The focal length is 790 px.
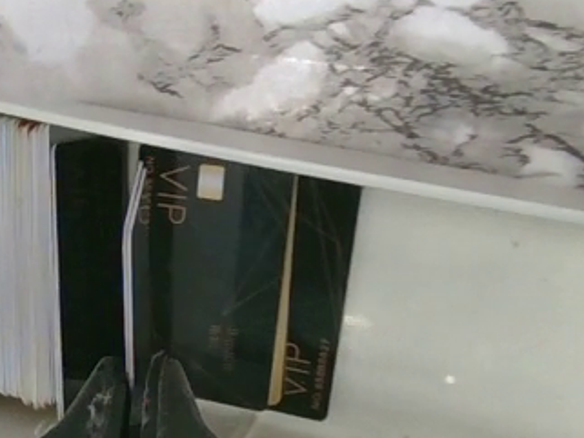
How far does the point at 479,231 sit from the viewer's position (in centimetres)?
25.8

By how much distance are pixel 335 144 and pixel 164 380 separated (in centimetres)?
15.0

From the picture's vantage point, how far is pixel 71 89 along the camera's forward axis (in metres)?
0.275

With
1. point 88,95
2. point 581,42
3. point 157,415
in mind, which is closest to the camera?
point 157,415

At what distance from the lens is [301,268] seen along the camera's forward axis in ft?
0.851

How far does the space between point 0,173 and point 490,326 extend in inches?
6.25

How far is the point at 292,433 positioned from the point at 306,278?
0.056 meters

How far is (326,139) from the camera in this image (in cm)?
26.3

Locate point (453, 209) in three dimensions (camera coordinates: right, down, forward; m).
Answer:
(0.050, -0.002, 0.259)

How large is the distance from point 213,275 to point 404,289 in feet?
0.205

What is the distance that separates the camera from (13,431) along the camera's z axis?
224mm

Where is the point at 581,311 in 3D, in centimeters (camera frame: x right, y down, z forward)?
(8.8, 2.9, 25.6)

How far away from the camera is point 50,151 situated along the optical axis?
0.213 m

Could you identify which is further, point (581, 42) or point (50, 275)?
point (581, 42)

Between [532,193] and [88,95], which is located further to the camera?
[88,95]

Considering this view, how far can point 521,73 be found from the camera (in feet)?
0.827

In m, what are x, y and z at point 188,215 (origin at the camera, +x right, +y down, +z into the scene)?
(-0.035, -0.001, 0.260)

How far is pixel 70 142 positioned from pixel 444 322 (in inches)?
5.19

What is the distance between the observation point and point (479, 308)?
0.260 m

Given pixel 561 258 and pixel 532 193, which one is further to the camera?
pixel 561 258

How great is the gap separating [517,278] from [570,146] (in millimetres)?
43

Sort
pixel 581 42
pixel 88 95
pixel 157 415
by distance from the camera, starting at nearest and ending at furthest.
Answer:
pixel 157 415 → pixel 581 42 → pixel 88 95

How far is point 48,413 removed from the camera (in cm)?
23.3
